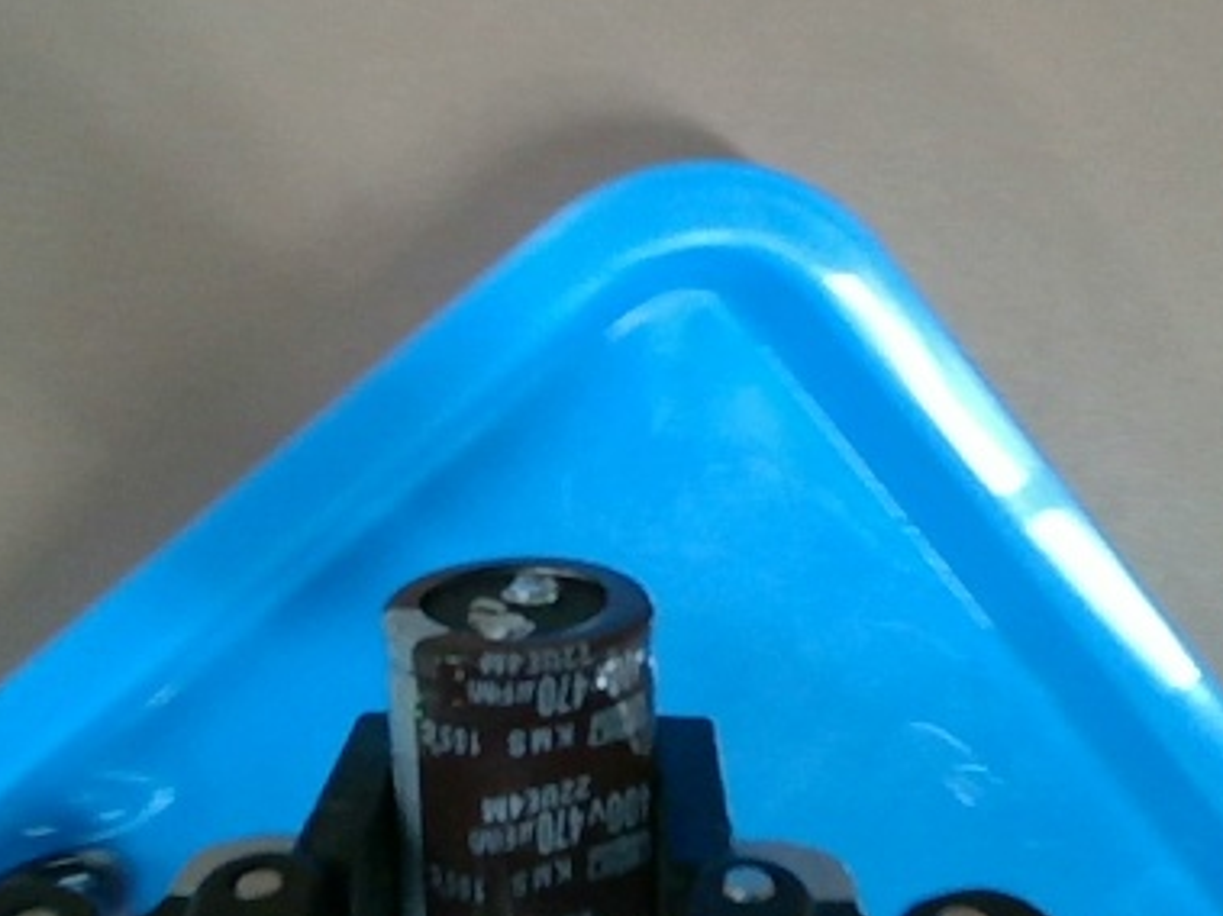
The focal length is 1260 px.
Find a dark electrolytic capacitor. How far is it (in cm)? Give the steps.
Pixel: (524, 724)
Endpoints: (411, 844), (653, 837)
Apparent size = √((653 − 411)² + (844 − 837)²) = 242 px
True size ≈ 2.5 cm
Depth = focal length × true size / apparent size = 1260 × 2.5 / 242 = 13.0 cm
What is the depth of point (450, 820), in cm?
12.7
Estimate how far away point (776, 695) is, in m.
0.247
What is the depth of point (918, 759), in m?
0.253
